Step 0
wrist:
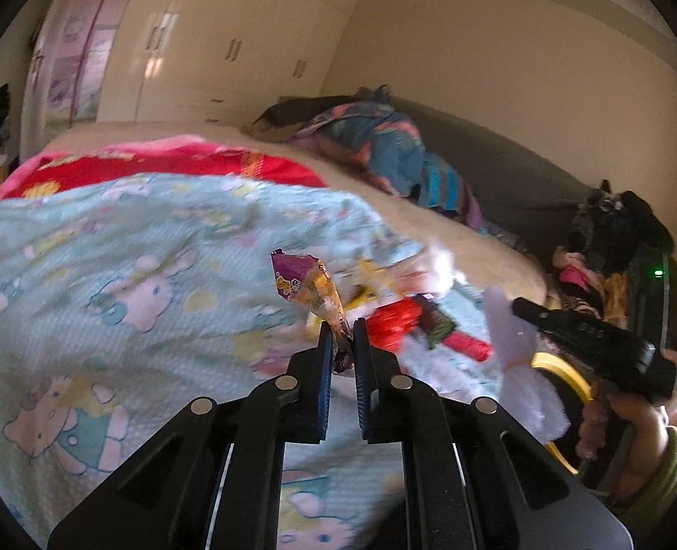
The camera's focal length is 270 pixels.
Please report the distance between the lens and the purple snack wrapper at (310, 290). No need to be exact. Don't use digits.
Twelve centimetres.
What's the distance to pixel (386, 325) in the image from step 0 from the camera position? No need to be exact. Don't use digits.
Twenty-nine centimetres.
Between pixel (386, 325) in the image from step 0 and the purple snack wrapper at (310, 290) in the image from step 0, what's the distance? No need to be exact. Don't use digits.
Nineteen centimetres.
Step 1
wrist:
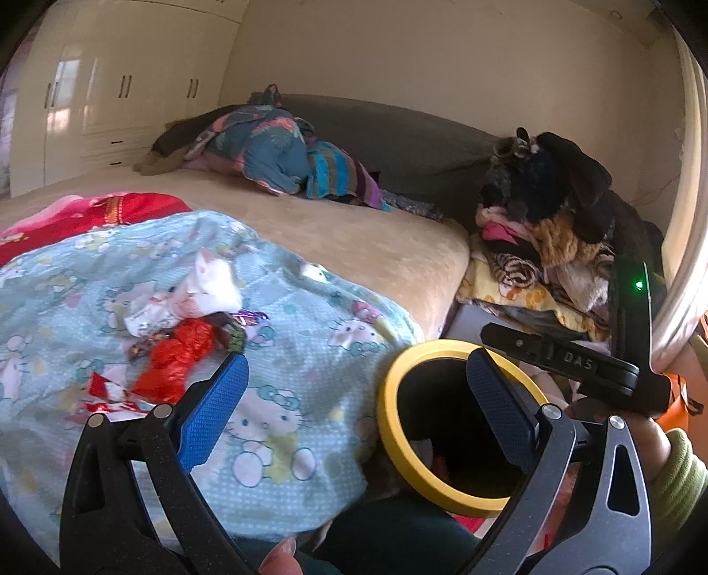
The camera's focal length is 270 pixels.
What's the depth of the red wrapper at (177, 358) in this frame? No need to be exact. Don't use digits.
Twenty-two centimetres.
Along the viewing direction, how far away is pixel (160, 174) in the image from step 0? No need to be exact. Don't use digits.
Forty-two centimetres.
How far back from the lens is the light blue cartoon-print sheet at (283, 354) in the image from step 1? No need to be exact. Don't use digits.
Thirty-three centimetres.
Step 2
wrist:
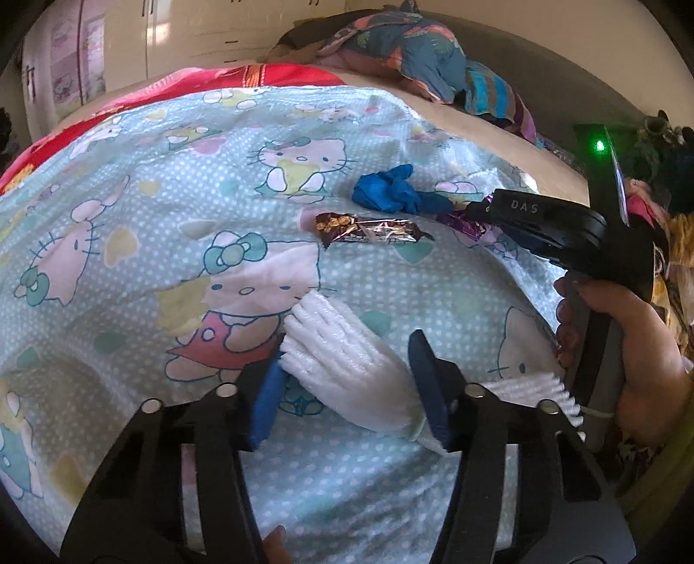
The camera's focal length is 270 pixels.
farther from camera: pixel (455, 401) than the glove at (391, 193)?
No.
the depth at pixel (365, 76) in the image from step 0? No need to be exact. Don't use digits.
Two hundred twenty-six centimetres.
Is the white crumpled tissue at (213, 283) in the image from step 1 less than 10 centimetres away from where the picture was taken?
No.
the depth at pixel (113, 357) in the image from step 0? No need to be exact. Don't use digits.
Seventeen centimetres.
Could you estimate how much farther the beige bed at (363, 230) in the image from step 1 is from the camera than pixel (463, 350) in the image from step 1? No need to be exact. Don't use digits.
Fifty-one centimetres.
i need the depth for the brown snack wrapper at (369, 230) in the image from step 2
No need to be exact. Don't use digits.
Eighteen centimetres.
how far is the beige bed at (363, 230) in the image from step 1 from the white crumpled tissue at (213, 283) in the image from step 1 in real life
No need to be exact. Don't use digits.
Seventy centimetres.
